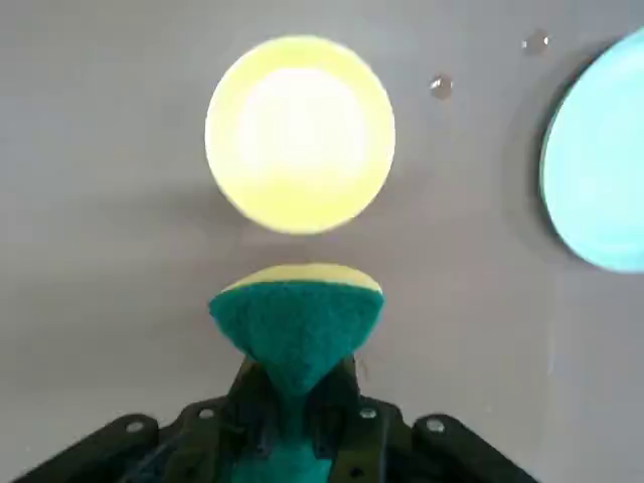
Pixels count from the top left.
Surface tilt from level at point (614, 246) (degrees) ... 22
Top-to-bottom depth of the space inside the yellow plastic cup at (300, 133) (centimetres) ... 4
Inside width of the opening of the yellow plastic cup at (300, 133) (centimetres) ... 11
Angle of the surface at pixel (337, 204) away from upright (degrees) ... 19
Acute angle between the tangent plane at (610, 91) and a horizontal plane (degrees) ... 4
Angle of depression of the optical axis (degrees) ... 74
